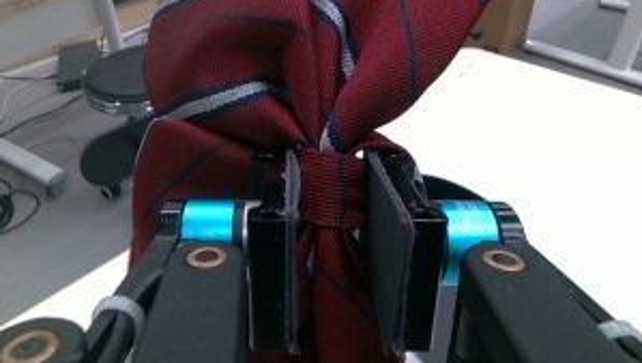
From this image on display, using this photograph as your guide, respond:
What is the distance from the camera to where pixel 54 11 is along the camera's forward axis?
1.58 meters

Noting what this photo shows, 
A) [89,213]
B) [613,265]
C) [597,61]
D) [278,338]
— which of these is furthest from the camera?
[597,61]

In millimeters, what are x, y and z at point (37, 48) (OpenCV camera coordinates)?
(-1022, -479, 1578)

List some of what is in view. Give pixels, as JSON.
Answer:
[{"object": "dark red tie", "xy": [301, 44]}]

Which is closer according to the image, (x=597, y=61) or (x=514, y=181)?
(x=514, y=181)

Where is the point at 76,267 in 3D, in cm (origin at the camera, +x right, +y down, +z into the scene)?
(-66.1, 23.3, 121.4)

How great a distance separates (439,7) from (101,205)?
4.880 ft

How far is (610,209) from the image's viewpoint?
0.42m

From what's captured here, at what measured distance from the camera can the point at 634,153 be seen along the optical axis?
48.7cm

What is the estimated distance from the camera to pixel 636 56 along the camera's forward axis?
1955 mm

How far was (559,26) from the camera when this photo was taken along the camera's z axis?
7.620ft

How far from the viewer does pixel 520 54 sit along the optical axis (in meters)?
2.08

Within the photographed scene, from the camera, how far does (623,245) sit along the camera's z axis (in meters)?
0.39

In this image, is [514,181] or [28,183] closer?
[514,181]

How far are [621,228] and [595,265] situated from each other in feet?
0.17

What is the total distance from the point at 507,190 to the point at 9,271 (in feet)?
4.20

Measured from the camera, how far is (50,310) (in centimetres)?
36.0

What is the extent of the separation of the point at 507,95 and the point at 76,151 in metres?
1.50
